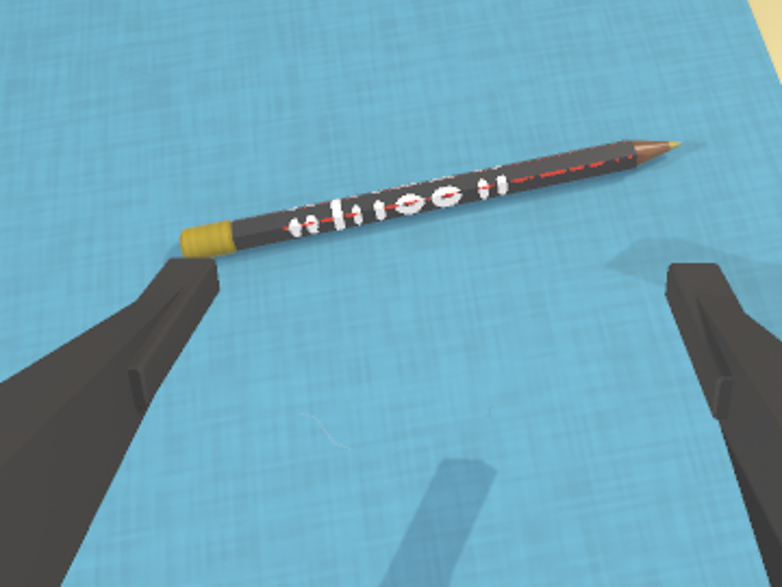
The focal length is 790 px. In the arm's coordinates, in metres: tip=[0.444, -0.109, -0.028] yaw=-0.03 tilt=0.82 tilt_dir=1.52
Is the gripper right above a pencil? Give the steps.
Pencil: pixel (418, 198)
Spot straight below the gripper: (445, 342)
Offset right in the picture ≈ -0.008 m
Offset up in the picture ≈ 0.038 m
Picture right, in the arm's axes = (cos(yaw), sin(yaw)) = (cos(-0.03), sin(-0.03)) = (1.000, -0.030)
Picture up, in the arm's axes = (-sin(yaw), cos(yaw)) = (0.030, 1.000)
Move = offset right * picture right + offset up * picture up = -0.008 * (1.000, -0.030) + 0.038 * (0.030, 1.000) = (-0.007, 0.038) m
Target = tip + move = (0.444, -0.109) + (-0.007, 0.038) = (0.437, -0.071) m
Length of the move = sqrt((-0.007)^2 + 0.038^2) = 0.039 m
Lined up (within 0.02 m)? 0.039 >= 0.02, so no
